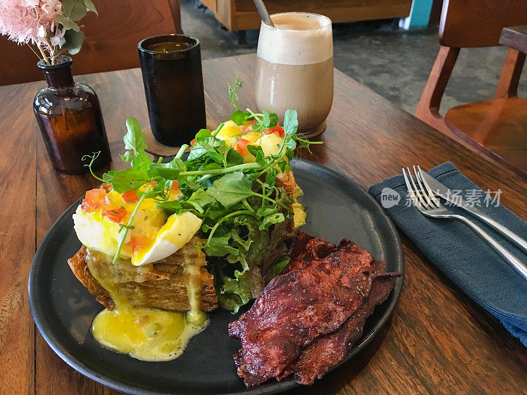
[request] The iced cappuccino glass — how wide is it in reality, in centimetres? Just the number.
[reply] 7.2
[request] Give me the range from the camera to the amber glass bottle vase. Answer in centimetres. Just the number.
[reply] 47.8
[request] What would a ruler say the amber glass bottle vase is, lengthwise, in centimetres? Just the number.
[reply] 9.8
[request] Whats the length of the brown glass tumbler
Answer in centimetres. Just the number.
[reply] 10.6
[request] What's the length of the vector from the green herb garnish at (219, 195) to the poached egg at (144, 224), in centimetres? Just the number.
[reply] 5.5
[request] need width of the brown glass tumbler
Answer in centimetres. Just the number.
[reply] 5.6
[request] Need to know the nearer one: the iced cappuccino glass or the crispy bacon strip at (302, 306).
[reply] crispy bacon strip
